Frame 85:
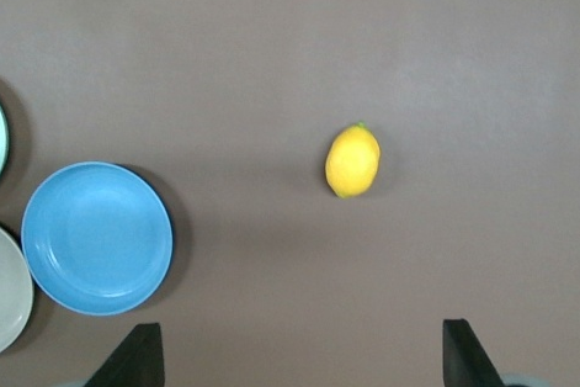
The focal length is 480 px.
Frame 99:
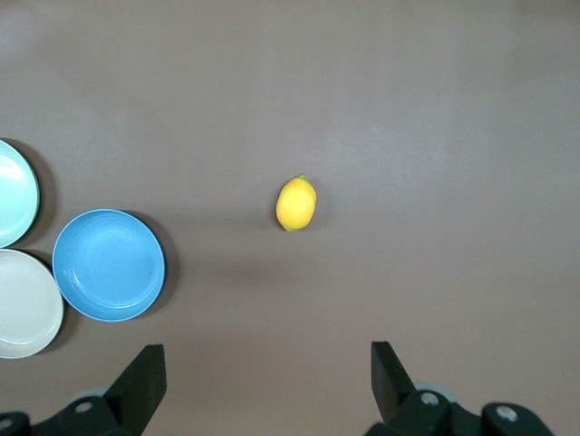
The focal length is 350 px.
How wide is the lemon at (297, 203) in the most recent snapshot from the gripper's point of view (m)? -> 0.06 m
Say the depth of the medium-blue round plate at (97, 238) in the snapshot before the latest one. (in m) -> 0.63 m
